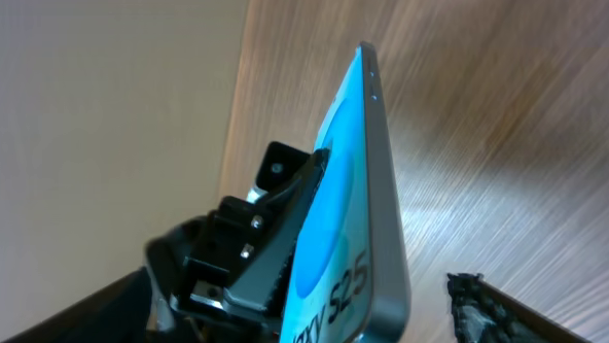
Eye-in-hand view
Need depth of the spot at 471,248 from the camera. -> 35.3 cm
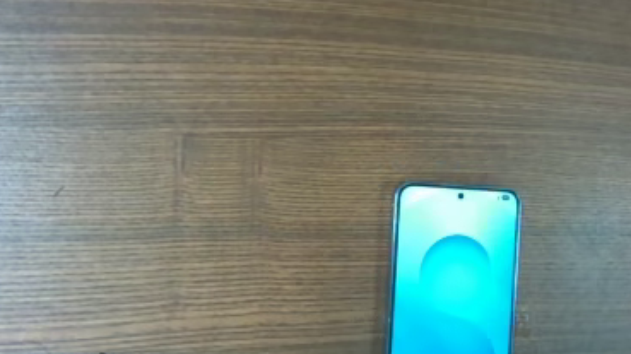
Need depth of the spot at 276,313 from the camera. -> 27.8 cm
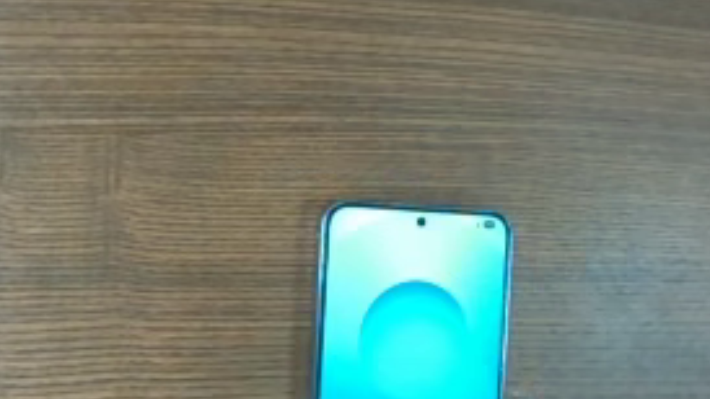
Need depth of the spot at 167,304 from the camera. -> 27.4 cm
